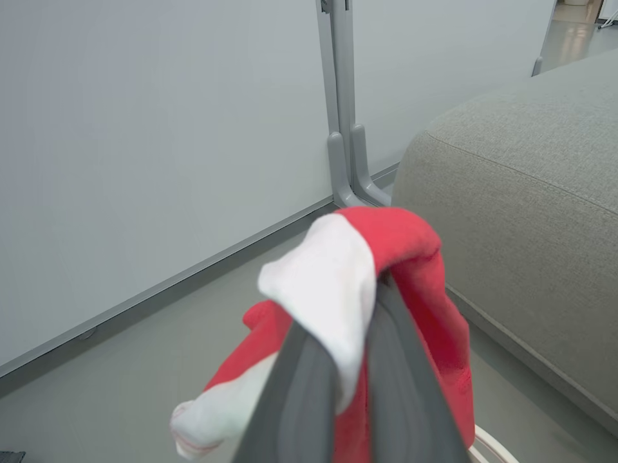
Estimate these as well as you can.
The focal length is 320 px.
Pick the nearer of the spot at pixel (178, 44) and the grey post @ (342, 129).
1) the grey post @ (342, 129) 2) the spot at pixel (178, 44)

2

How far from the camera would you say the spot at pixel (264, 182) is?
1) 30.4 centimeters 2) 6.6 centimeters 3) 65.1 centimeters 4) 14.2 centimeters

3

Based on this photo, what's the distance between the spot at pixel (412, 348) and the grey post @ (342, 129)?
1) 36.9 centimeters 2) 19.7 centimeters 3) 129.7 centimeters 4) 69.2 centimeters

4

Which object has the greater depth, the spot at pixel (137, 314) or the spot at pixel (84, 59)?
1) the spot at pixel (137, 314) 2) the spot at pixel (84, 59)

1

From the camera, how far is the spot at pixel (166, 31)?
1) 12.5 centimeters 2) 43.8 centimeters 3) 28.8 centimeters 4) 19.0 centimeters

2

